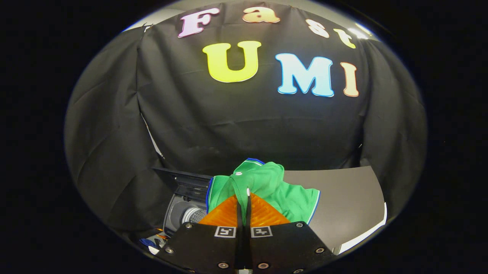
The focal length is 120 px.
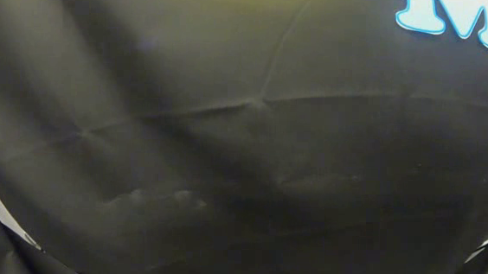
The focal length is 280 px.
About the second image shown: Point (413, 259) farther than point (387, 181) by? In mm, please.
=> 112 millimeters.
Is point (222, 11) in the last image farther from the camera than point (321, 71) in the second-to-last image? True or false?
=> False.
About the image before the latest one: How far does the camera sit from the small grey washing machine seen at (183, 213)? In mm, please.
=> 458 millimeters.
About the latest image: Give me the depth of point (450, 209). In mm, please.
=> 661 millimeters.
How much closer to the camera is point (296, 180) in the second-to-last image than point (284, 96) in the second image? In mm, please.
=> 227 millimeters.
